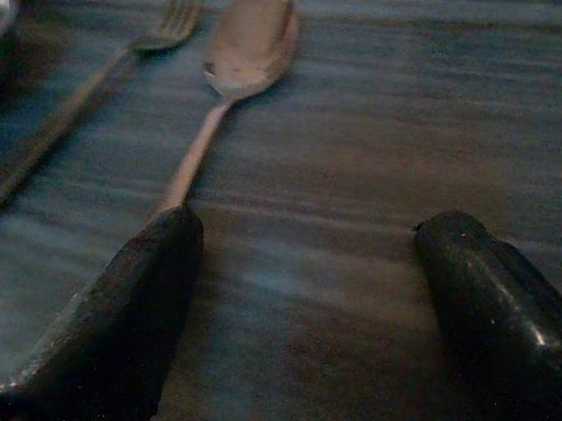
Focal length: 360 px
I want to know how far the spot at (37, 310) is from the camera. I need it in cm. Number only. 9.7
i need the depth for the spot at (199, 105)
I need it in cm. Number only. 14.0
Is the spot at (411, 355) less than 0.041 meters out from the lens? Nope
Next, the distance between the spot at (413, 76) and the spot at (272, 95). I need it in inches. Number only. 2.2
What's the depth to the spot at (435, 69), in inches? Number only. 5.5
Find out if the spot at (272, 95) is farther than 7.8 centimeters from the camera Yep
